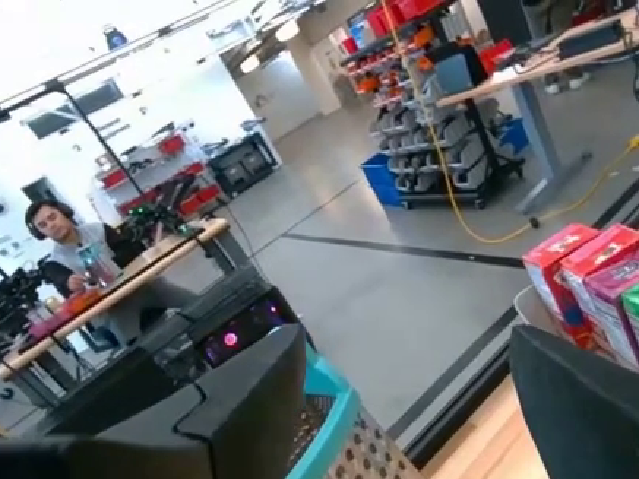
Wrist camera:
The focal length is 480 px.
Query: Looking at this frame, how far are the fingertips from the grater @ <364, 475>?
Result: Right now, the grater @ <364, 475> is 0.240 meters from the gripper tips.
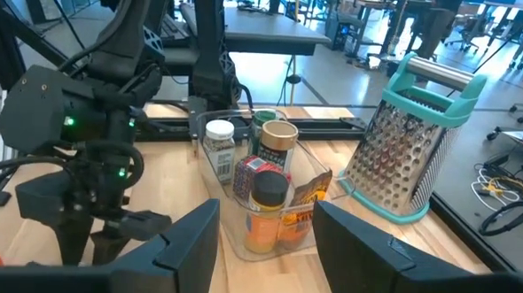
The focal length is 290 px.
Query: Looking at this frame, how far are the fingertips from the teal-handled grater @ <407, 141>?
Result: Right now, the teal-handled grater @ <407, 141> is 0.409 meters from the gripper tips.
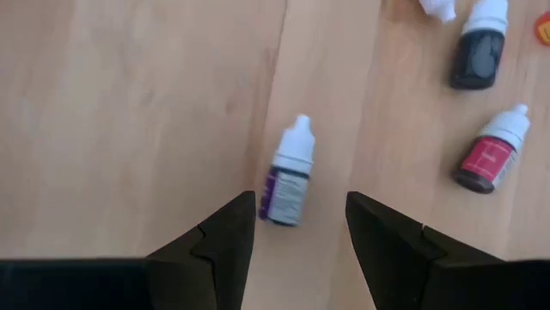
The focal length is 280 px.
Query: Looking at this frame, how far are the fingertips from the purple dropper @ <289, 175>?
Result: Right now, the purple dropper @ <289, 175> is 0.020 meters from the gripper tips.
